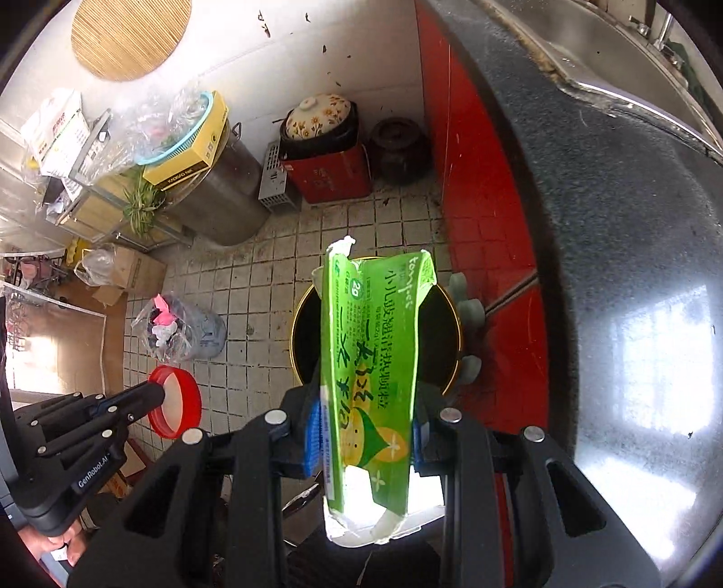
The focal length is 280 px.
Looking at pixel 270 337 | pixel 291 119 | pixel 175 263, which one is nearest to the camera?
pixel 291 119

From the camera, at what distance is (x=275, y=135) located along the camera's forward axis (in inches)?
36.23

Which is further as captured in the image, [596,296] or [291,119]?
[291,119]

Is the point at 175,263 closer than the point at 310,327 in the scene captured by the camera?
No

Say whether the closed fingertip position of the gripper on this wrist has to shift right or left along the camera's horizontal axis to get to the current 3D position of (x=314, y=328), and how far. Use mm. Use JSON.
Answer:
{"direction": "left", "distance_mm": 76}

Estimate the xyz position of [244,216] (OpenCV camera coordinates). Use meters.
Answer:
(-0.432, -0.294, 0.929)

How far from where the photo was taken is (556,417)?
9.5cm

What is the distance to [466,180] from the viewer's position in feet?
1.397

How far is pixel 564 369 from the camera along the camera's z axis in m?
0.093

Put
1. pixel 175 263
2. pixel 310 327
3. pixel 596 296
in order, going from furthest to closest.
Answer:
pixel 175 263
pixel 310 327
pixel 596 296

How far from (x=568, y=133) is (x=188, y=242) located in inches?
53.68

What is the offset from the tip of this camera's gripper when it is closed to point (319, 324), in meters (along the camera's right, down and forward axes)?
(-0.069, 0.009, 0.306)

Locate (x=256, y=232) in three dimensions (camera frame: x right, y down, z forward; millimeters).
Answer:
(-421, -255, 1031)

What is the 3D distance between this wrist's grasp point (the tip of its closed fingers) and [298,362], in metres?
0.268

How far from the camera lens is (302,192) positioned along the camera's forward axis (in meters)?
0.927

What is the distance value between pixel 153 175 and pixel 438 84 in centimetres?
81.7

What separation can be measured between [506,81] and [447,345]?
317mm

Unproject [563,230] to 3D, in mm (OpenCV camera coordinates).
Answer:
(89, -29, 96)

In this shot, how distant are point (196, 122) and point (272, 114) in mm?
335

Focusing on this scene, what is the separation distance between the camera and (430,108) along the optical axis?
26.01 inches

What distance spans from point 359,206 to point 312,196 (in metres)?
0.179

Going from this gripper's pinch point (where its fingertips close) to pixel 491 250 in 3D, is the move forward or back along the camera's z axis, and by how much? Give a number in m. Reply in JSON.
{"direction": "forward", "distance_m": 0.198}

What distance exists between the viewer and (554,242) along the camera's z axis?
0.098 meters

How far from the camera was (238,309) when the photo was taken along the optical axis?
3.200 ft

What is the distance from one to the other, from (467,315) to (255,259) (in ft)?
2.820

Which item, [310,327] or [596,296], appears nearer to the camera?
[596,296]

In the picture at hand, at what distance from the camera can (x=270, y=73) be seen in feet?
2.095
